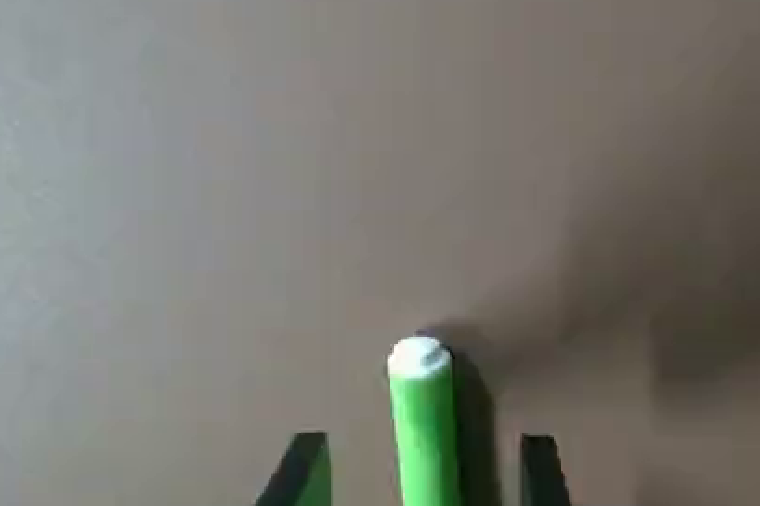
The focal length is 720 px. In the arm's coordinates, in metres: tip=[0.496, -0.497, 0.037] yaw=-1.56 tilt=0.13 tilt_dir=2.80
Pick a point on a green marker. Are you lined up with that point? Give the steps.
Green marker: at (424, 471)
Spot straight below the gripper: (434, 426)
Offset right in the image ≈ -0.002 m
Offset up in the image ≈ -0.012 m
Image right, in the arm's axes = (cos(yaw), sin(yaw)) = (cos(-1.56), sin(-1.56)) = (0.011, -1.000)
Image up, in the arm's axes = (-sin(yaw), cos(yaw)) = (1.000, 0.011)
Move = offset right * image right + offset up * image up = -0.002 * (0.011, -1.000) + (-0.012) * (1.000, 0.011) = (-0.012, 0.002) m
Target = tip + move = (0.496, -0.497) + (-0.012, 0.002) = (0.484, -0.495) m
Length of the move = sqrt((-0.012)^2 + 0.002^2) = 0.012 m
Lined up (within 0.02 m)? 0.012 < 0.02, so yes
